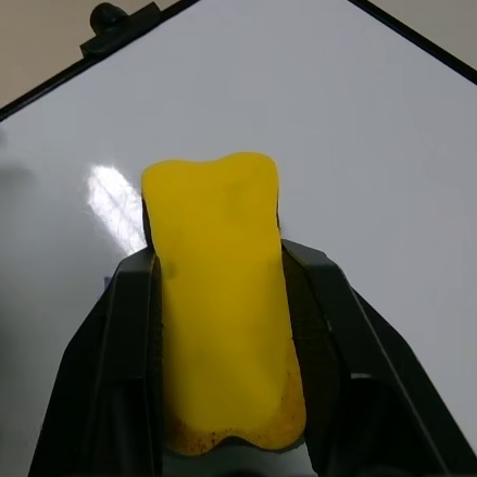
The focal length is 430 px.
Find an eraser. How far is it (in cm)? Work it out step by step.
Position in the image: (220, 288)
Opposite edges: (210, 161), (237, 437)
Span in the image = √((237 − 210)² + (437 − 161)²) = 277 px
True span ≈ 6.2 cm
Distance = focal length × true span ÷ span in the image = 430 × 6.2 ÷ 277 = 9.6 cm
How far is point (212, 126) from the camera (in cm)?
13.7
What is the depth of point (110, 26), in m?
0.154
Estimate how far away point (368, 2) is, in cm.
15.8
